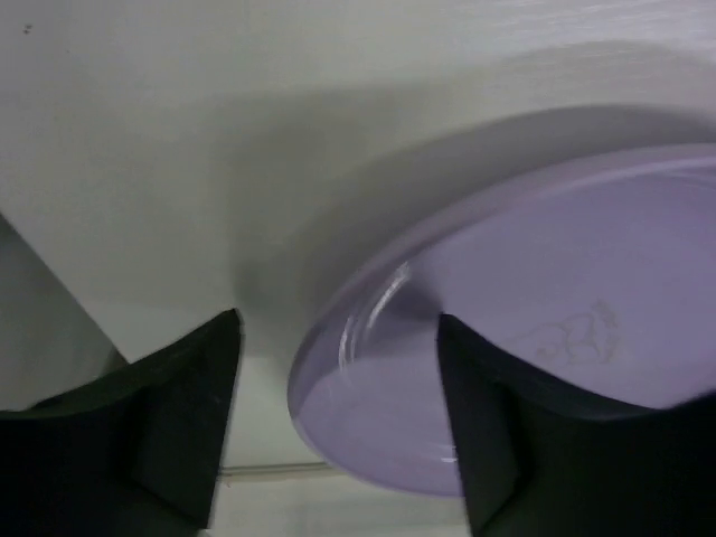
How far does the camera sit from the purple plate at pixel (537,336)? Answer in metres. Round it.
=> ~0.15 metres
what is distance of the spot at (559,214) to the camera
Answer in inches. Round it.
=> ~5 inches
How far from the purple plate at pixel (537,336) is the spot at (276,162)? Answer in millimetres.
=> ~106 millimetres
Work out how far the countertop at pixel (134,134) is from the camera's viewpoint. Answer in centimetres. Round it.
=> ~11 centimetres
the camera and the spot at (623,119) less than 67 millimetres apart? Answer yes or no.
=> no
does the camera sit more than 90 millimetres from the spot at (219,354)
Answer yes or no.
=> yes
